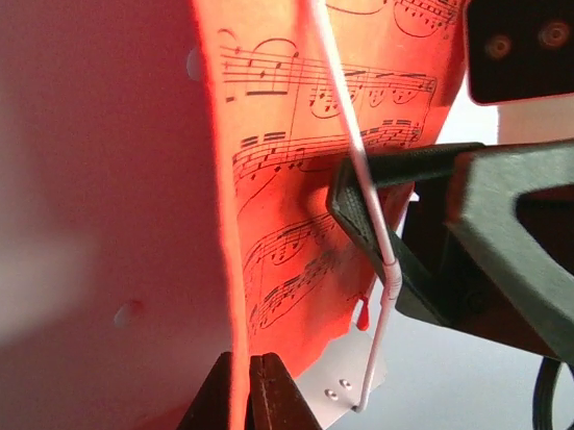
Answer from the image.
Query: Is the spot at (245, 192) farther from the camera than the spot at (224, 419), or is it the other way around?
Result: The spot at (245, 192).
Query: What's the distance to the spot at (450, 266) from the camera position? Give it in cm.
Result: 16.5 cm.
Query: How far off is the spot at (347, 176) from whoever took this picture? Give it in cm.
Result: 12.3 cm.
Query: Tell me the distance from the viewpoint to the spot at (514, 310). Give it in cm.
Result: 15.3 cm.
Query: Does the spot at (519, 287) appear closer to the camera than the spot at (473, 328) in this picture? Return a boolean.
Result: True
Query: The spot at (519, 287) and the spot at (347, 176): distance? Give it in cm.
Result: 4.8 cm.
